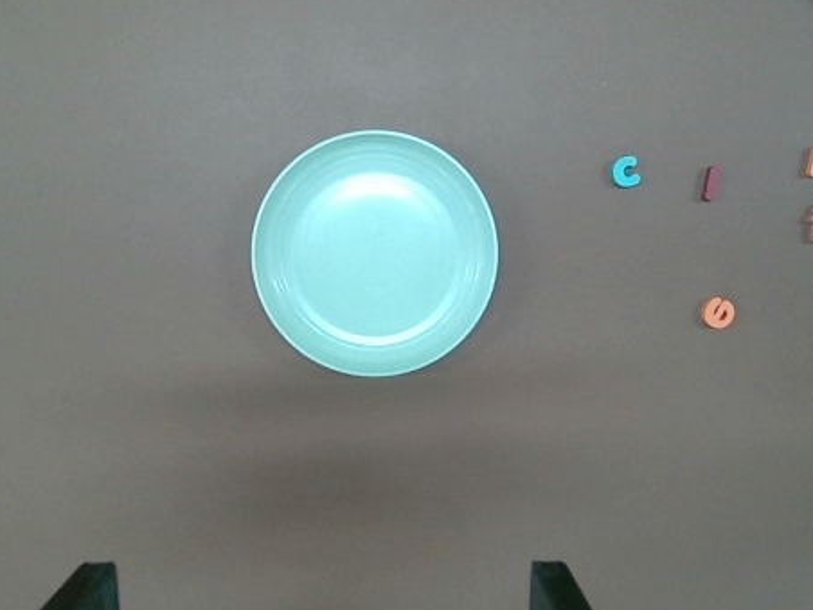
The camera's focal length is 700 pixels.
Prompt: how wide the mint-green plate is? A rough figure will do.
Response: I'd say 20 cm.

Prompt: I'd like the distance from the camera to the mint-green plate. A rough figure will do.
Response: 57 cm.

